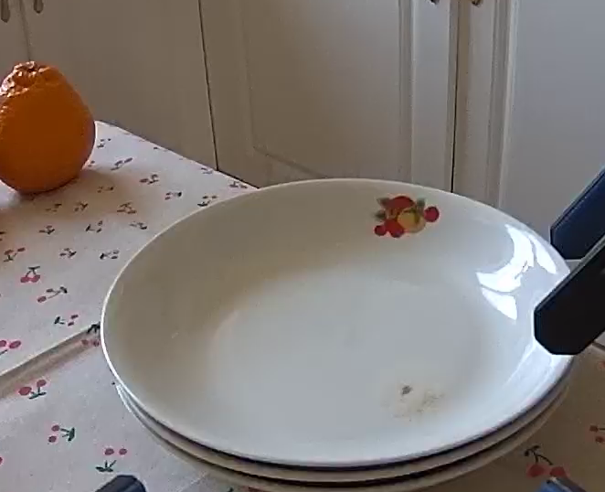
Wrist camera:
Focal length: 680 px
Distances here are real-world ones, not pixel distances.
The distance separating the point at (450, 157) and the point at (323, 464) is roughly 87.9 centimetres.
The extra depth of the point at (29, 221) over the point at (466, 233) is 12.1 centimetres.
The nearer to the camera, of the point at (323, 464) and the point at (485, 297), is the point at (323, 464).
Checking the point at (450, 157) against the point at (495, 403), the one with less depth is the point at (495, 403).
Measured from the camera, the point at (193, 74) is 138.1 centimetres away.
